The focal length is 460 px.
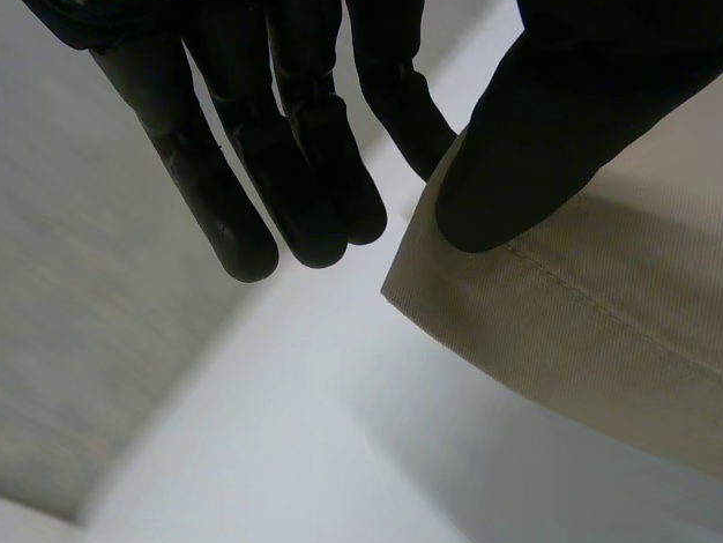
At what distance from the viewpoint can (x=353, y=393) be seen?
0.346 m

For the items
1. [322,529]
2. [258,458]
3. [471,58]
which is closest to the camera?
[322,529]

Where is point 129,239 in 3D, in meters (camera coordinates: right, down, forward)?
(-0.298, -0.041, 0.584)

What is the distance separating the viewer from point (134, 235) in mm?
586

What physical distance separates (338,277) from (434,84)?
15.06 inches

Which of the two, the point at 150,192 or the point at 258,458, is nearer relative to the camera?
the point at 258,458

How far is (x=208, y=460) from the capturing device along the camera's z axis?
0.439 meters

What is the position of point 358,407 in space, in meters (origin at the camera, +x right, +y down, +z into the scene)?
(-0.002, 0.099, 0.331)

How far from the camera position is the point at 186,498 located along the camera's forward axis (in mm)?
423

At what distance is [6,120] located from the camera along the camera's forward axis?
0.508 meters

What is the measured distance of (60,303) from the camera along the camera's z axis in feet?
1.840

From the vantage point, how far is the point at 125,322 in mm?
599

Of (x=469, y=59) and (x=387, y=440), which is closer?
(x=387, y=440)

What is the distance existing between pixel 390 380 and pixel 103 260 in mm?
438

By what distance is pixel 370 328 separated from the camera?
1.271 feet

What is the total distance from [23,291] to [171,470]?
282 millimetres

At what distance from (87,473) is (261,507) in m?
0.414
